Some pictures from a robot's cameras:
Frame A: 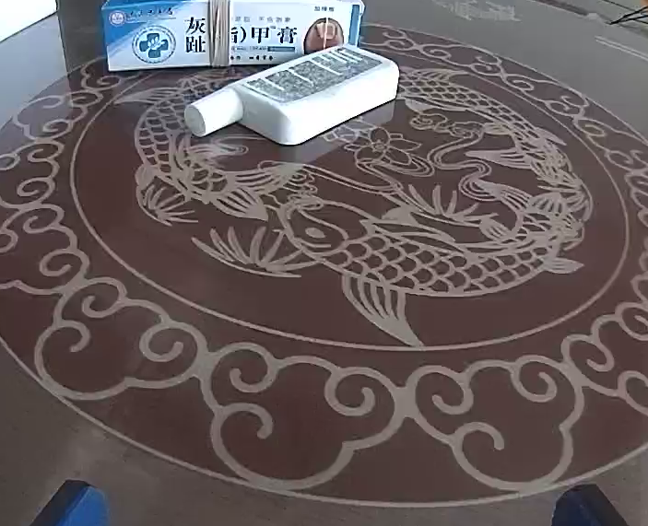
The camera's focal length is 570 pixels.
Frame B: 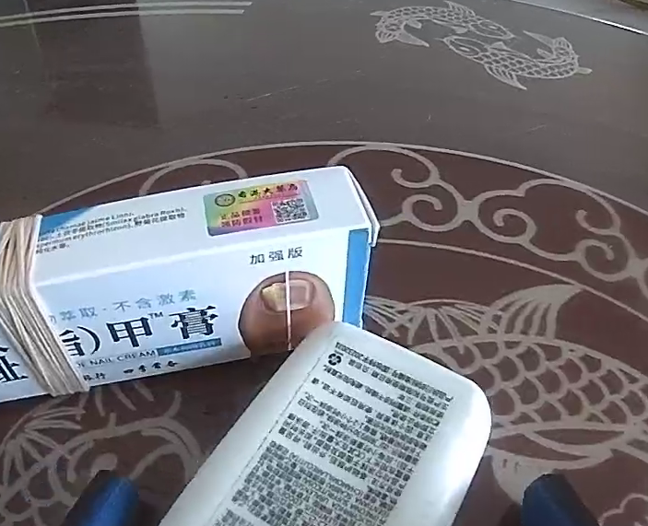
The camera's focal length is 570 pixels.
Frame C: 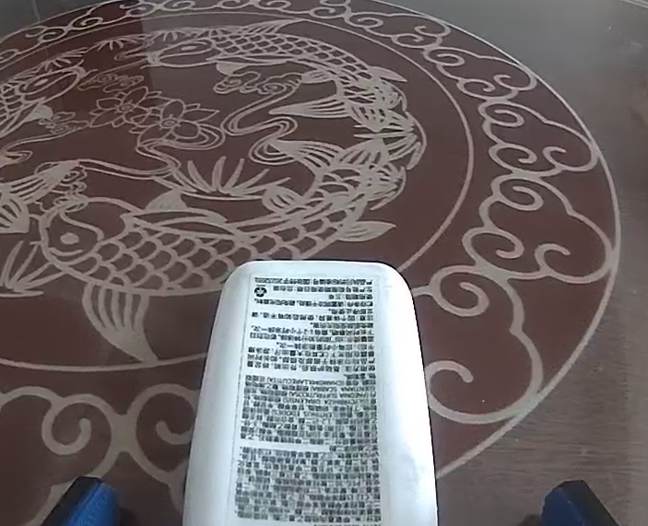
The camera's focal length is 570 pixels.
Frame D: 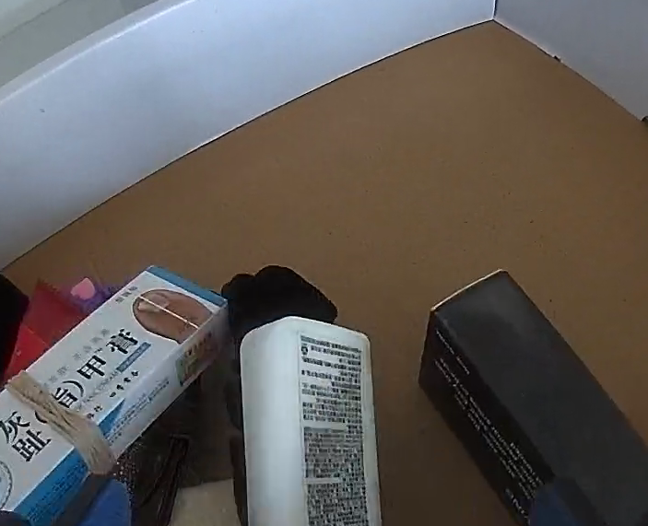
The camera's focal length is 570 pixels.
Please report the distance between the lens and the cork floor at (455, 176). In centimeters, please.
29.6 cm

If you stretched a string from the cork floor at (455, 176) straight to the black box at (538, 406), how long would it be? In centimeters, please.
16.1 cm

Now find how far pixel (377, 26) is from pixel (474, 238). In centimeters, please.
15.7 cm

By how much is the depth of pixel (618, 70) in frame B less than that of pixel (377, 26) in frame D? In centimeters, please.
7.4 cm

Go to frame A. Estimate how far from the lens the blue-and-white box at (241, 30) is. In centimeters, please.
29.1 cm

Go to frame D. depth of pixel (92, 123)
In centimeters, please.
27.7 cm

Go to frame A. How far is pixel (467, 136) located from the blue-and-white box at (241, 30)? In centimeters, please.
13.4 cm

